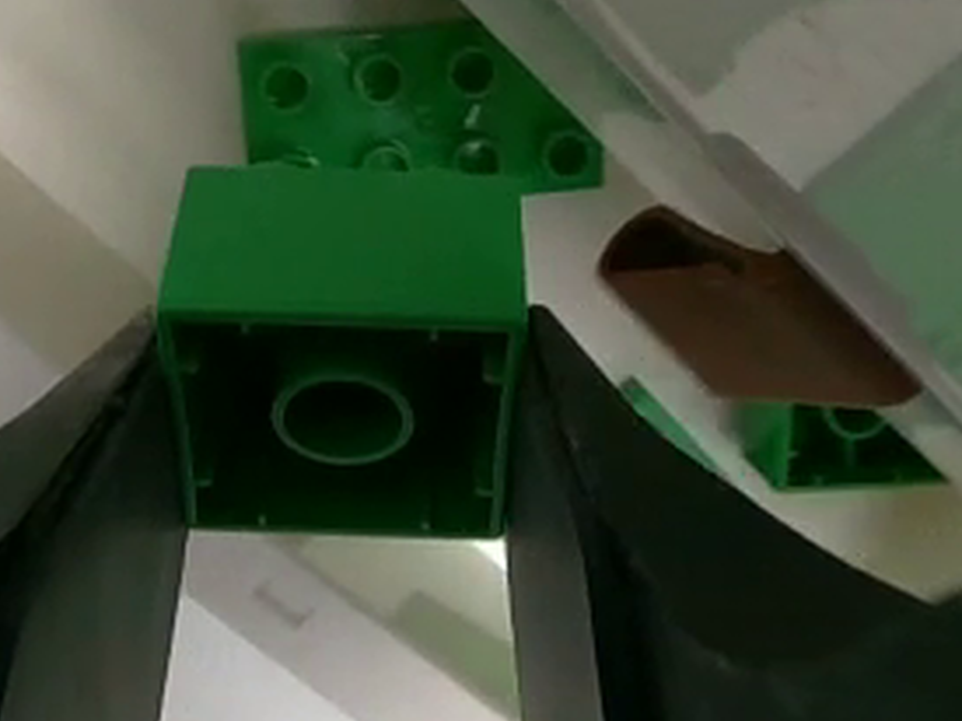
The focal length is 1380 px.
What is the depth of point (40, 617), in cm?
6.4
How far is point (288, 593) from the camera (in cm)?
19.3
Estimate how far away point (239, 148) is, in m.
0.253
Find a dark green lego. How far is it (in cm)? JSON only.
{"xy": [344, 309], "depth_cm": 12.7}
